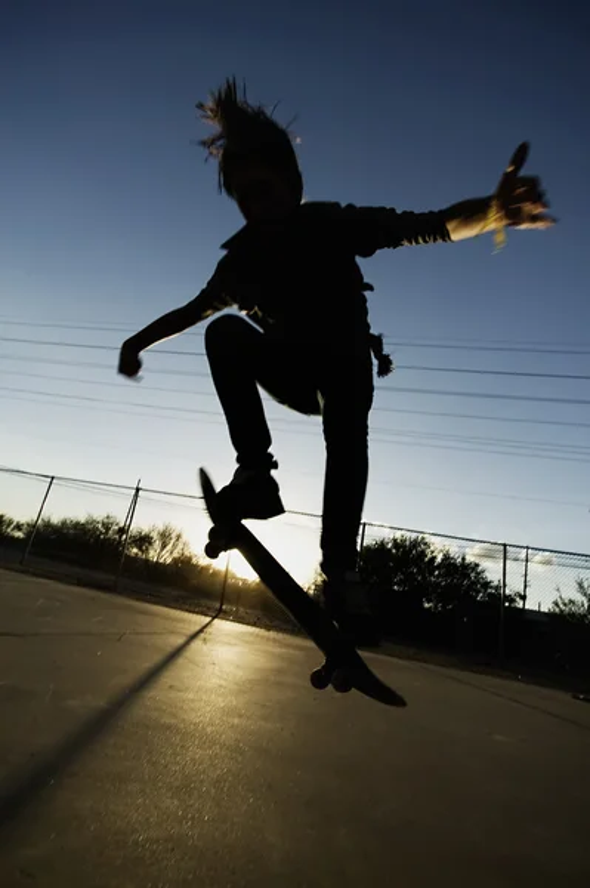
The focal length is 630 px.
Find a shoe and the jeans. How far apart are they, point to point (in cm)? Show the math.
Shoe: pixel (351, 607), depth ≈ 151.3 cm
Jeans: pixel (309, 397), depth ≈ 172.9 cm
Offset in the image plane ≈ 53.3 cm
Depth offset = 172.9 - 151.3 = 21.6 cm
Straight-line distance = √(offset in the image plane² + depth offset²) = √(53.3² + 21.6²) = 57.5 cm
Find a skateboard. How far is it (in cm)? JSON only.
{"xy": [297, 606], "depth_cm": 151.5}
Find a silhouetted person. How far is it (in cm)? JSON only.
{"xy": [309, 320], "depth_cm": 166.1}
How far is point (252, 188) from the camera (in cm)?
177.2
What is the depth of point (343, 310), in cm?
168.4
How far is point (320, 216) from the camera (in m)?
1.745
